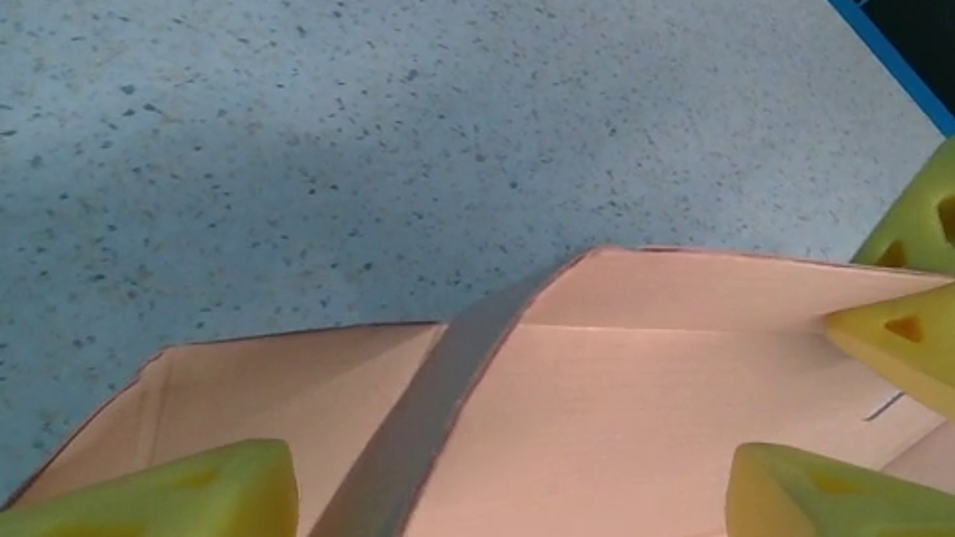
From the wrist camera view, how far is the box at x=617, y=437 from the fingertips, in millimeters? 79 mm
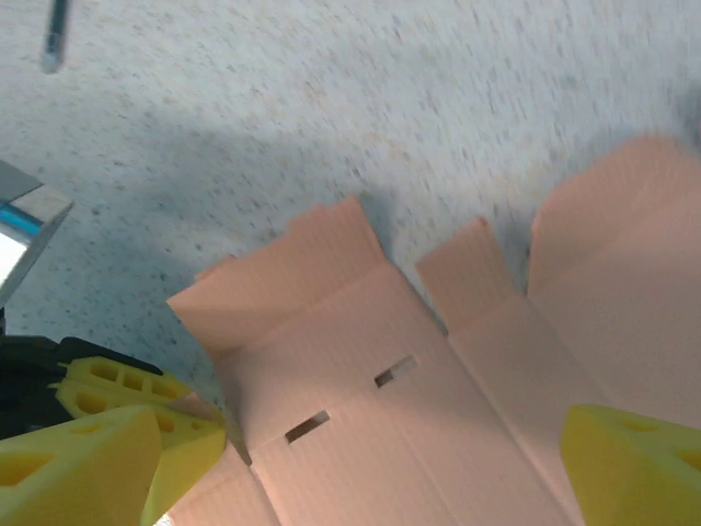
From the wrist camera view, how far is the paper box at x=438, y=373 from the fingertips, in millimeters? 107 mm
